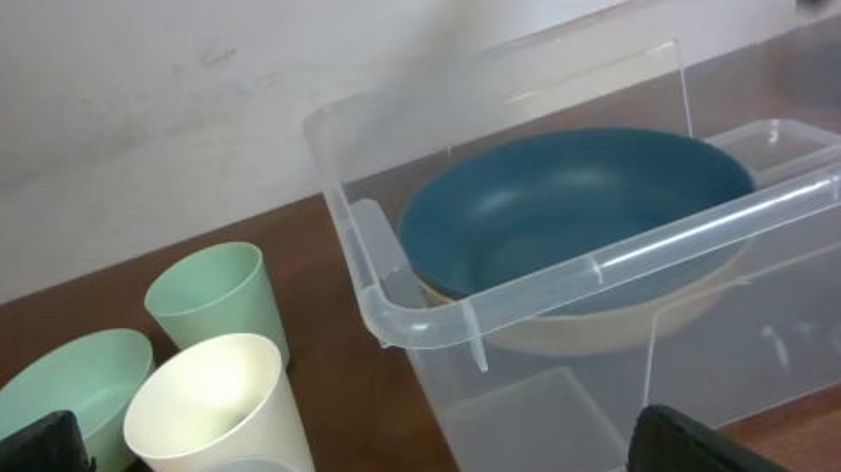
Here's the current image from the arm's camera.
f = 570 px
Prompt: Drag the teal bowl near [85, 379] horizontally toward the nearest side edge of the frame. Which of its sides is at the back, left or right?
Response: right

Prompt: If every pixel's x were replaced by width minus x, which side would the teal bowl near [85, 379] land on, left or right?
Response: right

